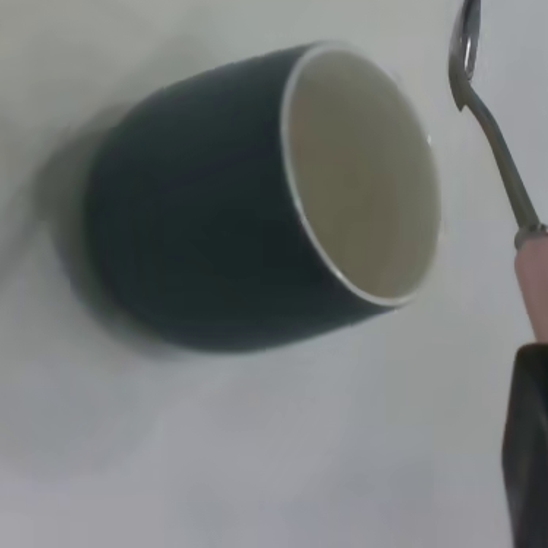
- Looking at the picture, what's the actual width of the grey cup at (214, 206)? Report lengths in meters. Answer in a sentence.
- The width across the grey cup at (214, 206) works out to 0.120 m.
- Give me the range from the camera to the grey cup at (214, 206). Report lengths in meters. Answer in a sentence.
- Looking through the camera, the grey cup at (214, 206) is about 0.255 m away.
